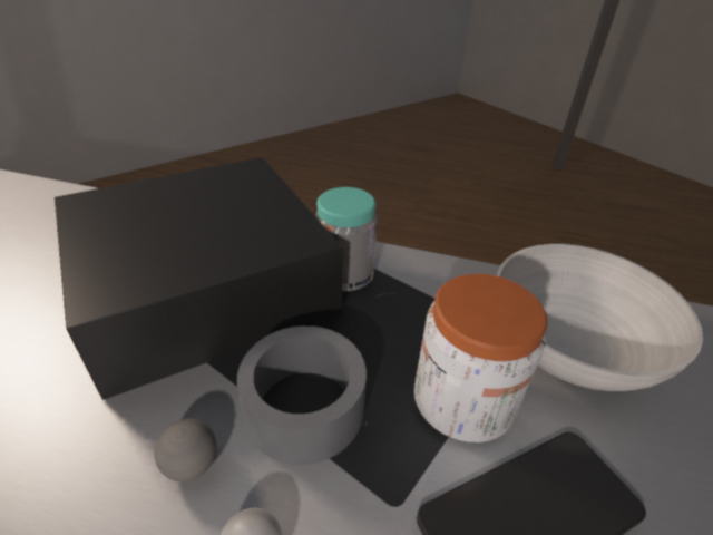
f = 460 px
**Question:** Depth to the ball at (185, 449), please. In centimeters, please. Just the number.
**Answer:** 31.6

**Question:** Please tell me whether the surface at (57, 343) or the phone at (538, 497) is farther from the camera.
**Answer:** surface at (57, 343)

**Question:** Any idea how far the box at (189, 270) is from the ball at (185, 449) (centimeters)? Just the number.
**Answer:** 14.7

**Question:** Between the surface at (57, 343) and the phone at (538, 497), what's the distance (centimeters)? Just the number.
**Answer:** 44.0

**Question:** What depth does the camera see the surface at (65, 344) at (centimeters)? Just the number.
**Answer:** 43.6

**Question:** Compared with the box at (189, 270), is the surface at (129, 37) closer to the camera? (yes/no)
**Answer:** No.

**Question:** What distance is the surface at (280, 341) from the camera at (centimeters)? Just the number.
**Answer:** 38.4

**Question:** camera to the surface at (165, 56) distance pls
In centimeters, please. Just the number.
**Answer:** 244.5

